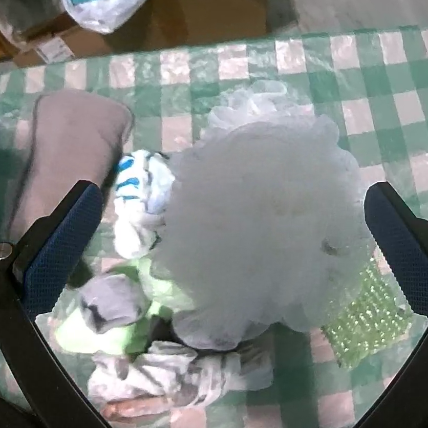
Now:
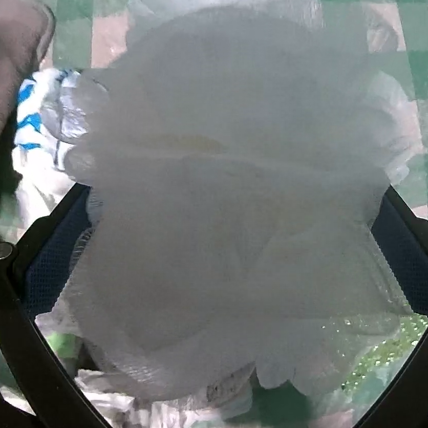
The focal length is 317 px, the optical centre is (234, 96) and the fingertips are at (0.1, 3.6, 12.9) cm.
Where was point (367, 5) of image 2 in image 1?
[346, 103]
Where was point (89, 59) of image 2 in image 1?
[160, 144]
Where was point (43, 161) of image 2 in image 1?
[137, 207]
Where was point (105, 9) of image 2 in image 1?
[169, 111]
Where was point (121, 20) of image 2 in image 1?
[183, 120]
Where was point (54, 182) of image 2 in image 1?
[144, 220]
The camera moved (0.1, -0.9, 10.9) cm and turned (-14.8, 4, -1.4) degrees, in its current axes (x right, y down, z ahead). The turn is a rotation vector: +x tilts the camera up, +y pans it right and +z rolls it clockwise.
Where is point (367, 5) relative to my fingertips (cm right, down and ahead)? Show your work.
In image 1: (346, 103)
Lens distortion: too large to triangulate
Estimated depth ≈ 19.8 cm
Right of the camera ≈ 9.2 cm
Down from the camera ≈ -6.2 cm
Offset = (right, down, depth) - fingertips = (9.2, -6.2, 19.8) - (0.1, 3.6, 12.9) = (9.1, -9.8, 6.9) cm
If I closed now, would that point be between the fingertips? no
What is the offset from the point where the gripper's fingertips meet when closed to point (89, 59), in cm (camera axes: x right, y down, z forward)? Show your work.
In image 1: (160, 144)
Lens distortion: too large to triangulate
Estimated depth ≈ 18.8 cm
Right of the camera ≈ -9.3 cm
Down from the camera ≈ -2.4 cm
Offset = (right, down, depth) - fingertips = (-9.3, -2.4, 18.8) - (0.1, 3.6, 12.9) = (-9.4, -6.0, 5.9) cm
If I closed now, would that point be between the fingertips? no
